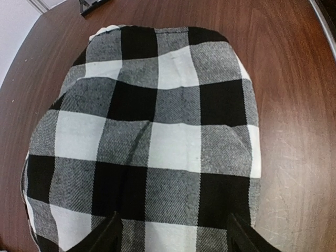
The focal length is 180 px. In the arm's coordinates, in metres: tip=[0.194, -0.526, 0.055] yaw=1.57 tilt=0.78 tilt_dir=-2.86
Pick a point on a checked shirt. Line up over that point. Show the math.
Checked shirt: pixel (168, 131)
Spot straight below the gripper: (182, 217)
Error right in the picture ≈ -0.012 m
Error up in the picture ≈ 0.065 m
Picture right, in the arm's axes = (cos(yaw), sin(yaw)) = (cos(1.57), sin(1.57)) = (0.001, 1.000)
Picture up, in the arm's axes = (-sin(yaw), cos(yaw)) = (-1.000, 0.001)
Move = error right · picture right + error up · picture up = -0.012 · (0.001, 1.000) + 0.065 · (-1.000, 0.001) = (-0.065, -0.012) m
Goal = tip + move = (0.194, -0.526) + (-0.065, -0.012) = (0.129, -0.538) m
Length of the move = √((-0.065)² + (-0.012)²) = 0.066 m
Lined up to begin with (within 0.02 m)? 0.066 ≥ 0.02, so no
